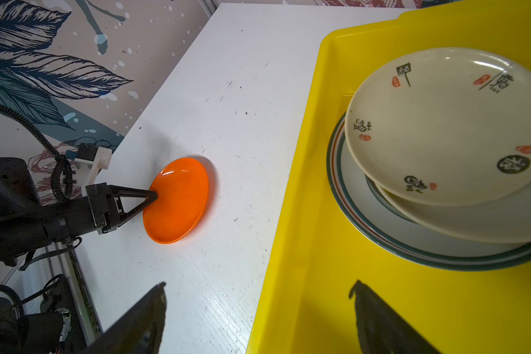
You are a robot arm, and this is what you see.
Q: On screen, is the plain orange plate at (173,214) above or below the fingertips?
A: above
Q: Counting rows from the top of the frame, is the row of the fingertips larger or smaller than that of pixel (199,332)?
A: smaller
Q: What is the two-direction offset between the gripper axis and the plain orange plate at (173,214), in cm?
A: left by 16.0, down by 14.5
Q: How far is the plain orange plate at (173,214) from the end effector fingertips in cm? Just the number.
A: 33.4
